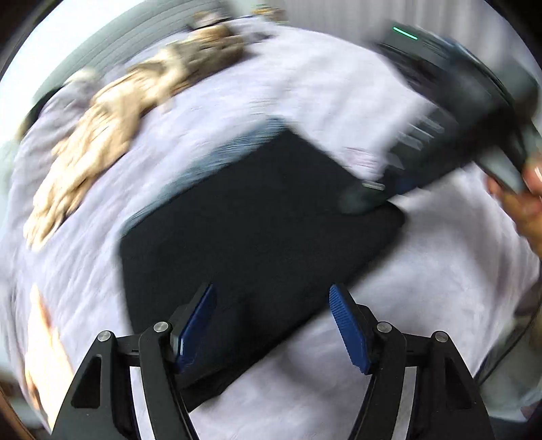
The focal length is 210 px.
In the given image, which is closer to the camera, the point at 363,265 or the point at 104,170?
the point at 363,265

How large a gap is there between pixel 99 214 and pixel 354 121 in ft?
1.603

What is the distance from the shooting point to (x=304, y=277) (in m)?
0.190

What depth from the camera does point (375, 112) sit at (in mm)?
277

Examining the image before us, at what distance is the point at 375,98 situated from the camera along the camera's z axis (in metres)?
0.290

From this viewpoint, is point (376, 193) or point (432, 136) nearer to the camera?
point (432, 136)

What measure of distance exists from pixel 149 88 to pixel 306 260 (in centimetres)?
56.9

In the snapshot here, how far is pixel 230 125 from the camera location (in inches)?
11.65

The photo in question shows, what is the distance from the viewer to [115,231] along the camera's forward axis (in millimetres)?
282

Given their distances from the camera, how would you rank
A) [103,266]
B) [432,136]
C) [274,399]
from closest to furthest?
[432,136], [274,399], [103,266]

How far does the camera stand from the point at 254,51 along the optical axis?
44.4 cm

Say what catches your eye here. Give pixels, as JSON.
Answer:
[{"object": "pants", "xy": [257, 237]}]

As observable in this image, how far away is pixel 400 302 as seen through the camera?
0.555 ft

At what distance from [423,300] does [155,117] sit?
60.4 centimetres

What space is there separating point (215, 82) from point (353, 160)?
383 mm

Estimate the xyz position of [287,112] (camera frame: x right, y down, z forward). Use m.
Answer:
(0.025, -0.184, 0.291)

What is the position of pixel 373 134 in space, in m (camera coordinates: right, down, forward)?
(0.151, -0.140, 0.260)

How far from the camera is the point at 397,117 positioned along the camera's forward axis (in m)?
0.268
